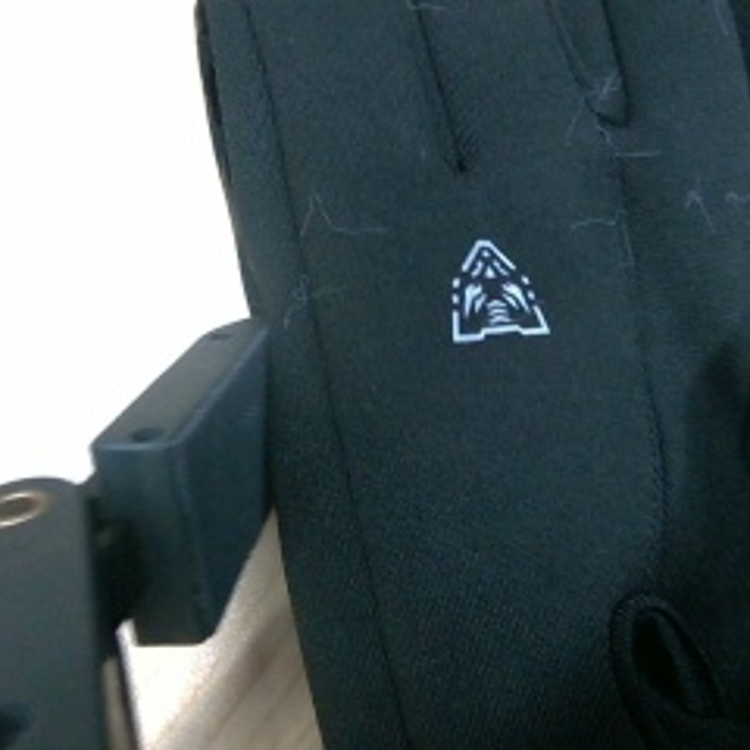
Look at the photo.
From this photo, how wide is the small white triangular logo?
1.2 cm

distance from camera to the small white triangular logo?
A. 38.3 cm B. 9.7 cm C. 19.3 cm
B

